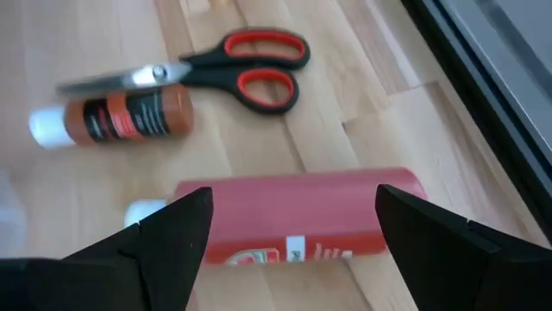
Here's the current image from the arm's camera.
What is the vertical displacement of the red scissors from the gripper axis in the gripper's own frame?
Answer:
4.2 cm up.
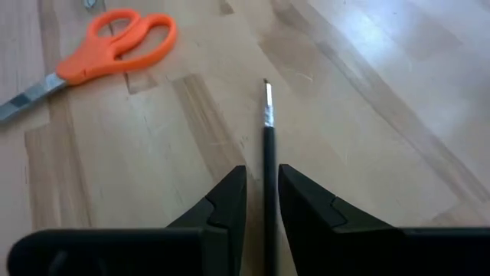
What is the vertical displacement of the orange scissors from the gripper axis in the gripper's own frame?
Answer:
4.5 cm up.
